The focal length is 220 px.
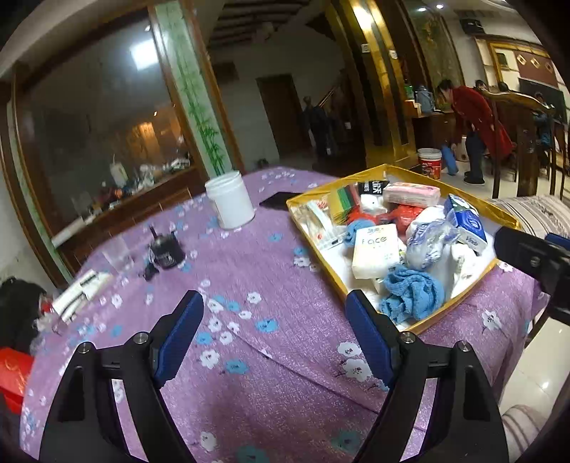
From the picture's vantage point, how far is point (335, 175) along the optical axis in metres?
2.875

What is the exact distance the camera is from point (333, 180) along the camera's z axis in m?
0.544

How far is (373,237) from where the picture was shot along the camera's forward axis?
22.0 cm

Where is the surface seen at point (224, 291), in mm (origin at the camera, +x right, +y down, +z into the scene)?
(-69, 81, 296)

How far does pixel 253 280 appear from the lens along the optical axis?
30.0cm

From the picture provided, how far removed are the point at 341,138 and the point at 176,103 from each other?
2823 mm

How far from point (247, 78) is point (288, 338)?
5224 mm

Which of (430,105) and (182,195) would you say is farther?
(430,105)

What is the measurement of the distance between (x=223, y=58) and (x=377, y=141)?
12.910ft

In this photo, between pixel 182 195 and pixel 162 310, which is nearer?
pixel 162 310

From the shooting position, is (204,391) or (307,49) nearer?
(204,391)

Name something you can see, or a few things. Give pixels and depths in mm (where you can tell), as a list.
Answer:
- clear glass (119, 255)
- small black pot (165, 251): 385 mm
- dark phone (276, 201): 522 mm
- gold-rimmed tray (467, 291)
- blue knitted cloth (413, 293): 153 mm
- white jar (231, 199): 445 mm

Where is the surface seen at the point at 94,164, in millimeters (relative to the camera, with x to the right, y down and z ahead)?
(-1254, -485, 1103)

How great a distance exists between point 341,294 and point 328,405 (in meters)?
0.105

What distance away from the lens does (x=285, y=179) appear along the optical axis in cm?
66.6

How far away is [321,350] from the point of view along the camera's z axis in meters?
0.173

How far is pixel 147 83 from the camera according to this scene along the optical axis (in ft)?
3.391

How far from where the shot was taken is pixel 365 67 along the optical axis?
1516 mm
